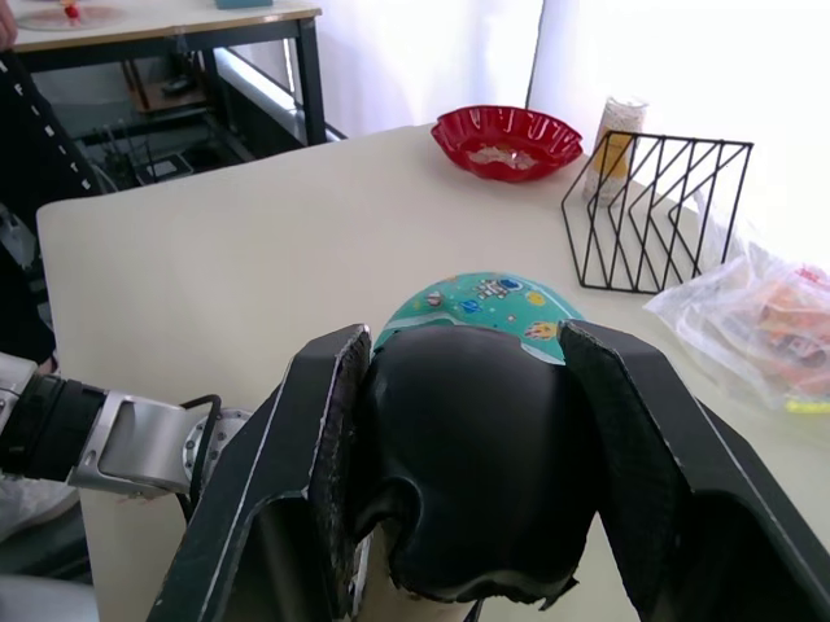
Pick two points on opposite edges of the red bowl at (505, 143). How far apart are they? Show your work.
Physical size ≈ 23.6 cm
Edge pixels: (431, 132), (580, 155)
Apparent size = √((580 − 431)² + (155 − 132)²) = 151 px
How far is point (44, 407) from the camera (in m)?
0.295
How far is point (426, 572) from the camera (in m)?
0.063
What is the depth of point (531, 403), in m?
0.075
